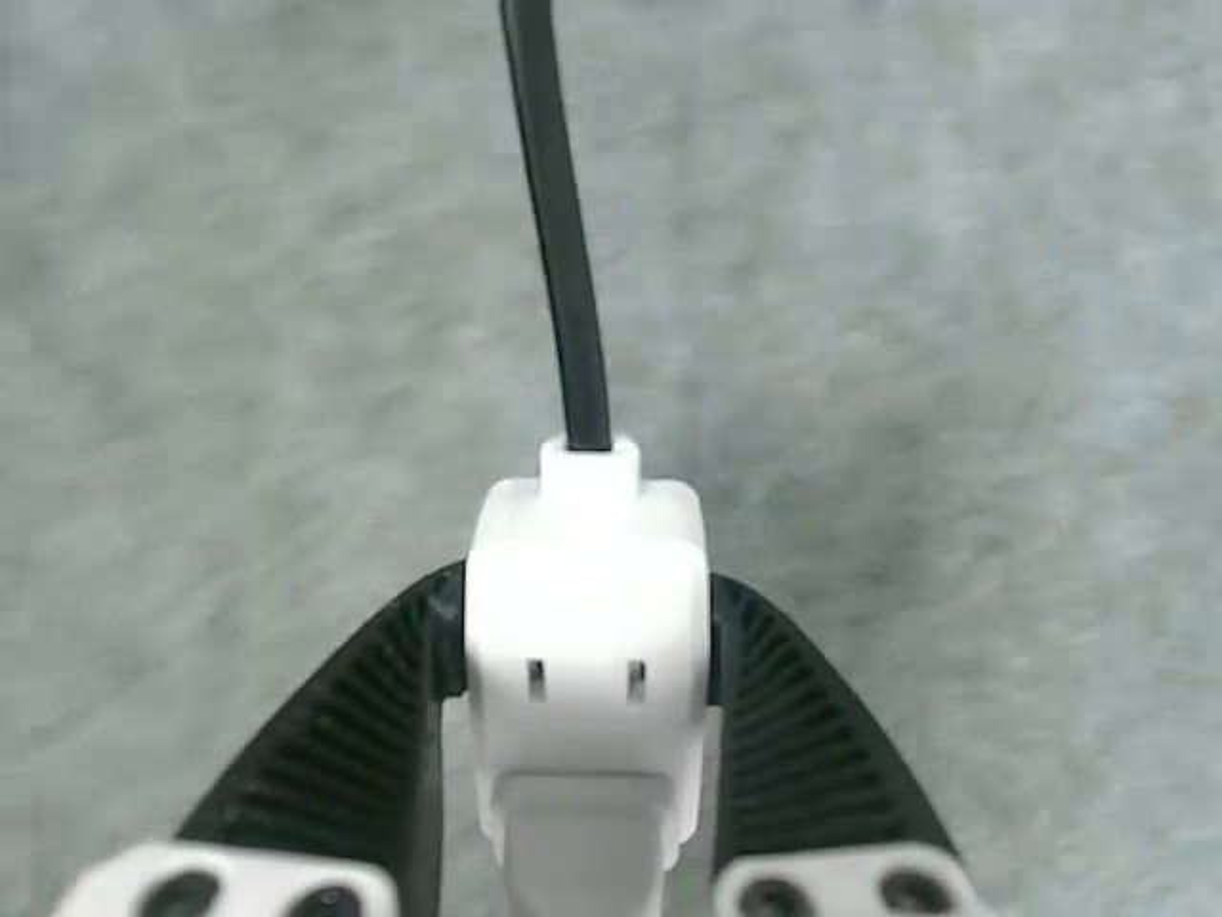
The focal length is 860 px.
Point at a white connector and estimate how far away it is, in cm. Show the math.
Pixel: (587, 562)
Opposite edges: (468, 675), (707, 675)
Apparent size = 707 − 468 = 239 px
Real size ≈ 3.1 cm
Distance from the camera = focal length × real size / apparent size = 860 × 3.1 / 239 = 11.2 cm
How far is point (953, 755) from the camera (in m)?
0.268
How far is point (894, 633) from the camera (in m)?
0.249
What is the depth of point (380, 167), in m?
0.181
